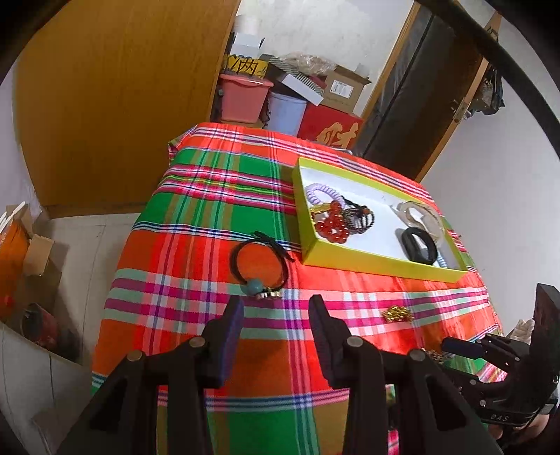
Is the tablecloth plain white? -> No, it's colourful plaid.
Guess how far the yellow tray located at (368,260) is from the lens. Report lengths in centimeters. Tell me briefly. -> 19.2 centimeters from the camera.
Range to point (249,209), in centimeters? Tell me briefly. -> Roughly 22.1 centimeters.
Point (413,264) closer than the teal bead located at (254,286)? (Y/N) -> N
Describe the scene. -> A table covered with a red, green and blue plaid cloth holds a yellow-rimmed white tray with several bracelets and bands in it, and a few more small items lie on the cloth. Black gripper fingers reach in from the bottom, and another black robotic device is at the right edge. Bins and boxes are stacked behind the table, near a brown wooden panel and a door.
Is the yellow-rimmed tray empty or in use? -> In use, with items inside.
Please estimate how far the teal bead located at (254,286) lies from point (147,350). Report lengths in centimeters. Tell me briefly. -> I'd say 9.0 centimeters.
